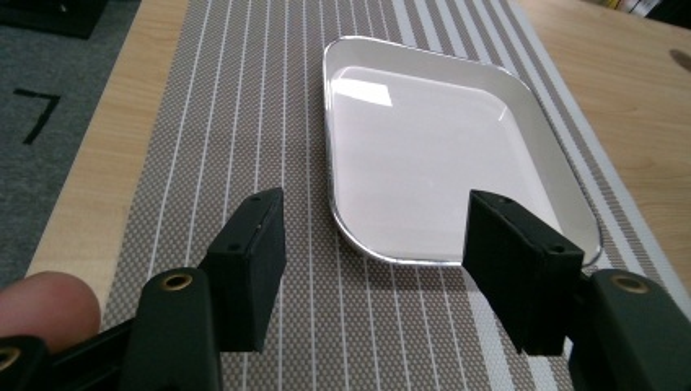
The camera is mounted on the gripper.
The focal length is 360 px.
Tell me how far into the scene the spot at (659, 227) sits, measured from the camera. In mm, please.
234 mm
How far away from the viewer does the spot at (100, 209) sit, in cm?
14.4 cm
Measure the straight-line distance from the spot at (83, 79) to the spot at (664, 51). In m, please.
1.212 m
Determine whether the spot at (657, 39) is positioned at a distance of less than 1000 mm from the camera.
Yes
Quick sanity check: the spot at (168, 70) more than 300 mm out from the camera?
No
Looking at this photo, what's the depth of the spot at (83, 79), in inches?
37.3 in
